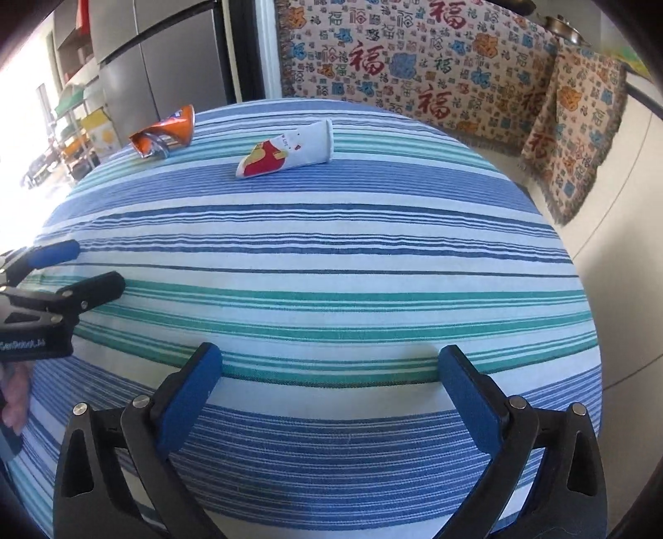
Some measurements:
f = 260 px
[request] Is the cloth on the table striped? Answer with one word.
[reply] Yes
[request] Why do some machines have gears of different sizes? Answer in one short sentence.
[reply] Gears of different sizes let a machine trade speed for turning force.
[request] The can seen at (165, 133) or pixel (411, 225): which one is nearer the camera?
[reply] Should be pixel (411, 225).
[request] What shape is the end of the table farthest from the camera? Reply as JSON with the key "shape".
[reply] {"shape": "rounded"}
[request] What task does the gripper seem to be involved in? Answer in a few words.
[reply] Clearing rubbish off a table
[request] Pixel (318, 197) and pixel (167, 347): which is further from the camera?
[reply] It's pixel (318, 197).
[request] From where this photo was taken, how far away is the spot seen at (286, 151)? Roughly is fine.
[reply] Its depth is about 185 millimeters.
